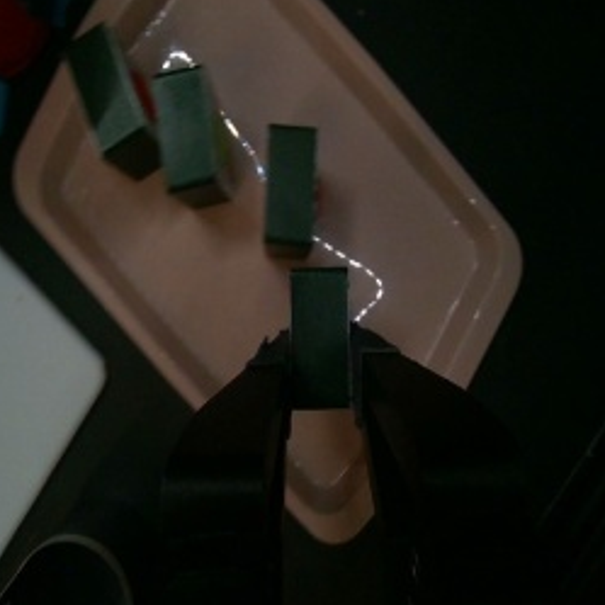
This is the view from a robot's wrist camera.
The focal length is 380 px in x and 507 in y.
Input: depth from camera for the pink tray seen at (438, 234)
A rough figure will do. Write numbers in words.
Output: Seven inches.
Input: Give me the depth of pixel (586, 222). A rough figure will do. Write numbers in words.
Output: Seven inches.
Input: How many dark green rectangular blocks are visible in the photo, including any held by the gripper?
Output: Four blocks
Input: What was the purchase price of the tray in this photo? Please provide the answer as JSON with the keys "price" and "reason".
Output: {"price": null, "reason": "The purchase price of the tray cannot be determined from the photo."}
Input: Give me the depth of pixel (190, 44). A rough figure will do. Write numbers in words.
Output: Seven inches.
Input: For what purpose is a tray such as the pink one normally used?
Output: Holding or carrying items
